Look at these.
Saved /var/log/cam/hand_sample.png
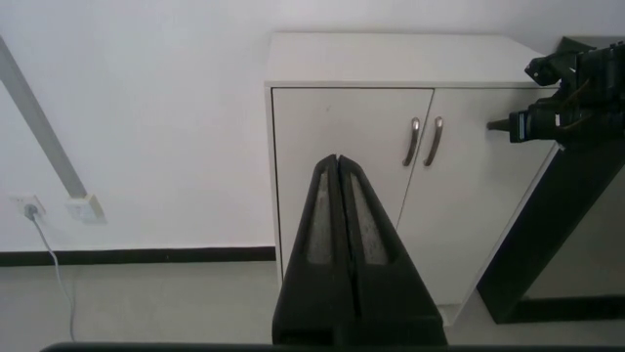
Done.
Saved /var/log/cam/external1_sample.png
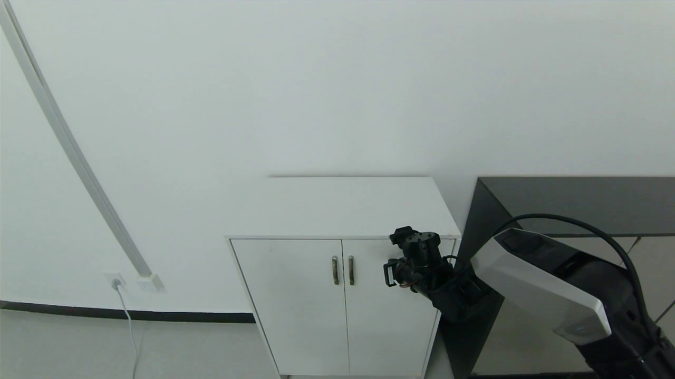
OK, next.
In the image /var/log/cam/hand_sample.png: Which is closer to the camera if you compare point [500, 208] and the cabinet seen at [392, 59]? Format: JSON {"answer": "cabinet seen at [392, 59]"}
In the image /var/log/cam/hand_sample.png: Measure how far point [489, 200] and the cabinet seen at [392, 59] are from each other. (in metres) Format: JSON {"answer_m": 0.336}
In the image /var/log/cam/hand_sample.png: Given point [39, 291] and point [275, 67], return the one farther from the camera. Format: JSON {"answer": "point [39, 291]"}
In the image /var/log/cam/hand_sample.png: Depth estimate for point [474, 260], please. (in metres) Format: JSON {"answer_m": 0.741}
